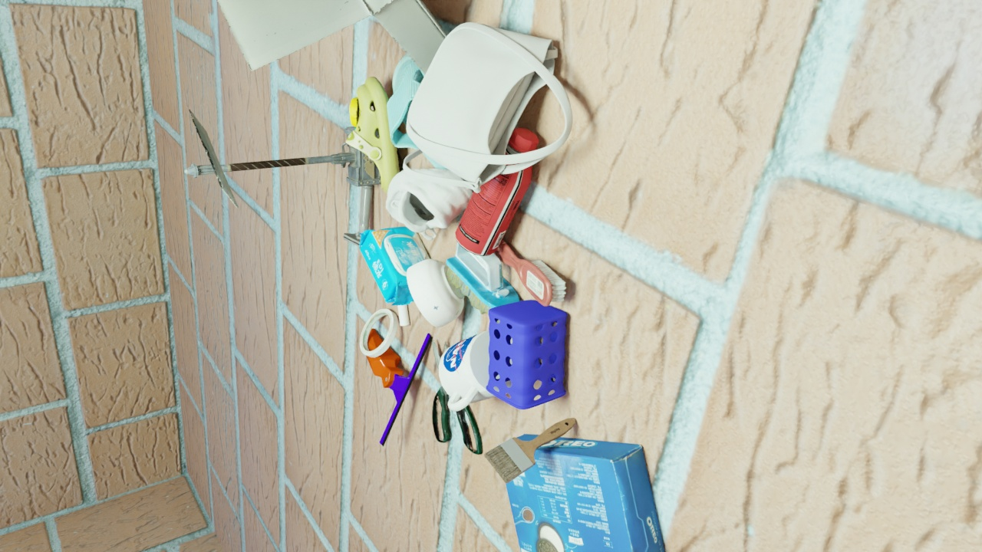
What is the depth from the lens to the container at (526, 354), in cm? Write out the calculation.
Edges: (526, 300), (526, 409)
Actual size across the view ~ 14.2 cm
Apparent size = 409 - 300 = 109 px
Focal length ~ 700 px
Depth = focal length * actual size / apparent size = 700 * 14.2 / 109 = 91.2 cm
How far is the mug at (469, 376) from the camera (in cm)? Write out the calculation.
Edges: (489, 330), (451, 411)
Actual size across the view ~ 12.7 cm
Apparent size = sqrt((489 - 451)**2 + (411 - 330)**2) = 89 px
Depth = focal length * actual size / apparent size = 700 * 12.7 / 89 = 99.9 cm
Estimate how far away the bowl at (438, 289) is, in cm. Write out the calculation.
Edges: (417, 262), (449, 323)
Actual size across the view ~ 10.4 cm
Apparent size = sqrt((449 - 417)**2 + (323 - 262)**2) = 69 px
Depth = focal length * actual size / apparent size = 700 * 10.4 / 69 = 105.5 cm
